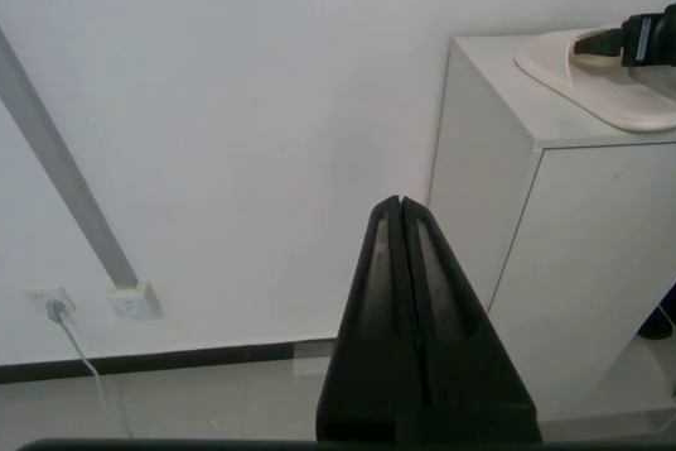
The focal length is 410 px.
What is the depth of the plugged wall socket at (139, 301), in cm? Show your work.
Real size ≈ 8.0 cm
Opposite edges: (115, 309), (155, 297)
Size in the image = √((155 − 115)² + (309 − 297)²) = 42 px
Depth = focal length × real size / size in the image = 410 × 8.0 / 42 = 78.1 cm
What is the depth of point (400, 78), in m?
0.617
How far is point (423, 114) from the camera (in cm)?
65.6
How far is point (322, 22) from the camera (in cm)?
55.7
